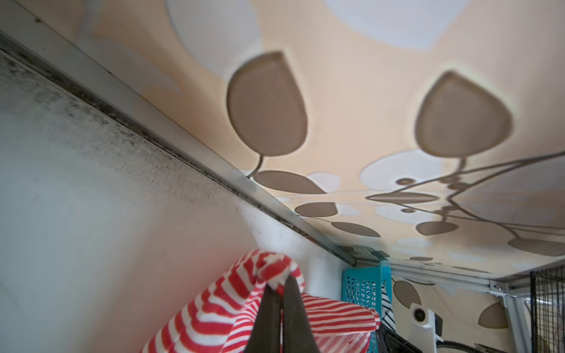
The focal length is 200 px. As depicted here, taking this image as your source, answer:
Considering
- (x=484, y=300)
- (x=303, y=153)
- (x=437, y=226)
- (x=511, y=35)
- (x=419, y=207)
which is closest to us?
(x=511, y=35)

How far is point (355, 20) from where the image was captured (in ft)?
0.305

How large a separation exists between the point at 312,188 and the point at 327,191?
20mm

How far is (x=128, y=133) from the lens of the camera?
0.500 ft

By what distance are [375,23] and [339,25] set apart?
0.016 metres

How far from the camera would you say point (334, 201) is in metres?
0.299

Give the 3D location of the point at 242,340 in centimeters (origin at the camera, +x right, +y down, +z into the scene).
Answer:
(-3.4, 13.3, 17.0)

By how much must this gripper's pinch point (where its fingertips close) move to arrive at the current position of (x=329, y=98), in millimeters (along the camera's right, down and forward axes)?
(33, -101, 41)

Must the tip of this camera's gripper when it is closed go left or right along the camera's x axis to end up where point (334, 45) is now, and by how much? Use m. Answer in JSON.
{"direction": "right", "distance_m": 0.029}

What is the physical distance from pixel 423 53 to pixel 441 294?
31.67 inches

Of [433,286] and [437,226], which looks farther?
[433,286]

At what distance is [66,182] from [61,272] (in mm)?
51

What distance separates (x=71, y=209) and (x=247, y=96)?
13.3 cm

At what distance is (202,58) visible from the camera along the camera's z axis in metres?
0.129

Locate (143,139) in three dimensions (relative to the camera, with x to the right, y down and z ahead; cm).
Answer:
(-11.3, -2.8, 16.1)

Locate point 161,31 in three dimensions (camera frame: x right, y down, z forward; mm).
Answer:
(-72, -81, 118)

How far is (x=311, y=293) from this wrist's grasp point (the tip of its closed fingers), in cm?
35.7

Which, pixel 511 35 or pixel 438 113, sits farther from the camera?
pixel 438 113

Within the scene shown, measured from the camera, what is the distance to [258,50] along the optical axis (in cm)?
11.6

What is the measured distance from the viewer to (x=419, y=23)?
3.49 inches

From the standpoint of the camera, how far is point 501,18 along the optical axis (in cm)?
8.2

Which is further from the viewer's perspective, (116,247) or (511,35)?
(116,247)

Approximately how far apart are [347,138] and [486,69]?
0.085 m

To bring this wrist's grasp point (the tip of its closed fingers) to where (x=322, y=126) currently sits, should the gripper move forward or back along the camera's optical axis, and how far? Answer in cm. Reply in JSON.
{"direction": "forward", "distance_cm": 6.7}

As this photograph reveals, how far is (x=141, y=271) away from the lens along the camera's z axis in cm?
15.4

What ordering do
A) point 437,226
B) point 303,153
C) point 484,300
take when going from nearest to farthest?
point 303,153
point 437,226
point 484,300

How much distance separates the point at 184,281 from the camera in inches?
7.19
